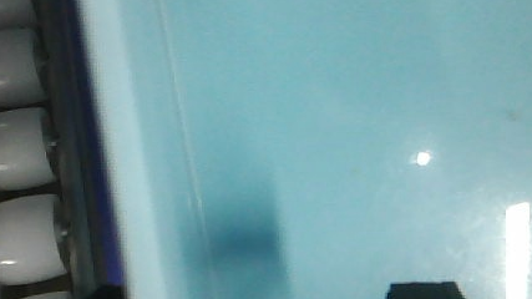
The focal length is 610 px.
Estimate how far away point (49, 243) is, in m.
0.24
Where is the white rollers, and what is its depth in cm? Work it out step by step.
Position in the image: (18, 147)
Edge pixels: (10, 111), (22, 189)
Span in pixels = sqrt((22 - 10)^2 + (189 - 111)^2) = 79 px
Physical span ≈ 3.3 cm
Distance from the camera = focal length * physical span / span in pixels = 610 * 3.3 / 79 = 25.5 cm
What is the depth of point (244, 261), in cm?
21.0
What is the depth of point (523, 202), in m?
0.20
